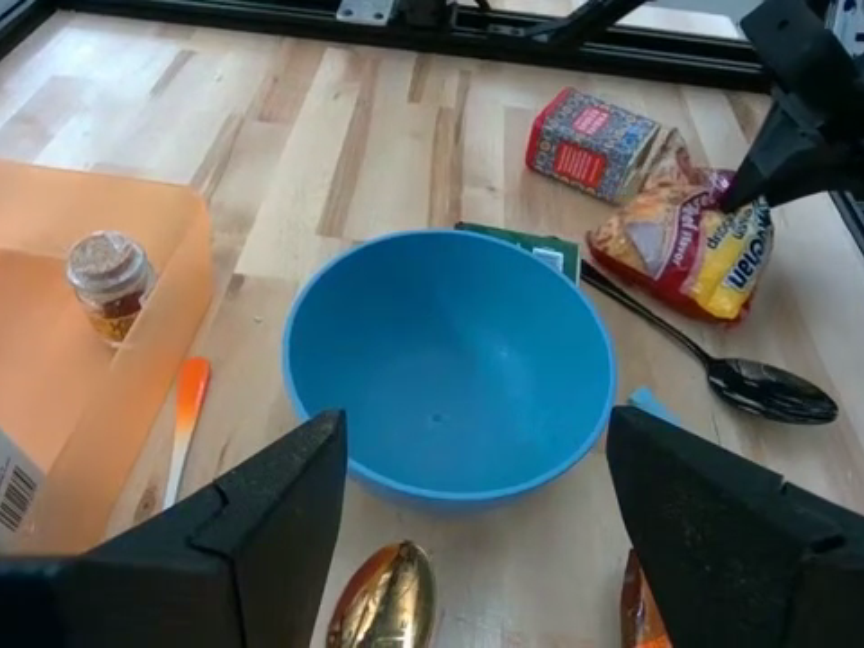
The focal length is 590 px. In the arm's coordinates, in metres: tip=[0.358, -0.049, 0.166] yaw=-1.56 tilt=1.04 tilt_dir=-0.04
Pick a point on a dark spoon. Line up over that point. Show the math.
Dark spoon: at (747, 377)
Going straight down, the gripper lands at: (420, 626)
Error right in the image: about 0.188 m
Error up in the image: about 0.135 m
Image right, in the arm's axes = (cos(yaw), sin(yaw)) = (cos(-1.56), sin(-1.56)) = (0.011, -1.000)
Image up, in the arm's axes = (-sin(yaw), cos(yaw)) = (1.000, 0.011)
Move = error right * image right + error up * image up = 0.188 * (0.011, -1.000) + 0.135 * (1.000, 0.011) = (0.137, -0.187) m
New position = tip + move = (0.358, -0.049) + (0.137, -0.187) = (0.495, -0.236) m
Distance to move = sqrt(0.137^2 + (-0.187)^2) = 0.232 m
Already lined up (within 0.02 m)? 0.232 >= 0.02, so no
